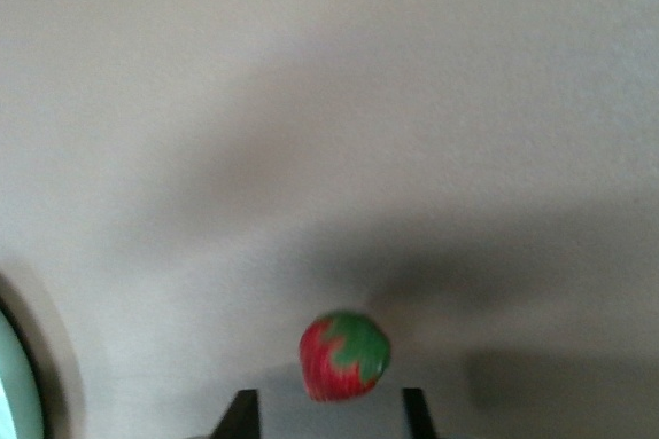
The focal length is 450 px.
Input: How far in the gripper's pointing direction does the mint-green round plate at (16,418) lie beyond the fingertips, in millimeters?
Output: About 146 mm.
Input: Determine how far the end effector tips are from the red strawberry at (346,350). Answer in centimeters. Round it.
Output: About 3 cm.
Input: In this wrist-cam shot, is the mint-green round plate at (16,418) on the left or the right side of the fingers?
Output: Left.
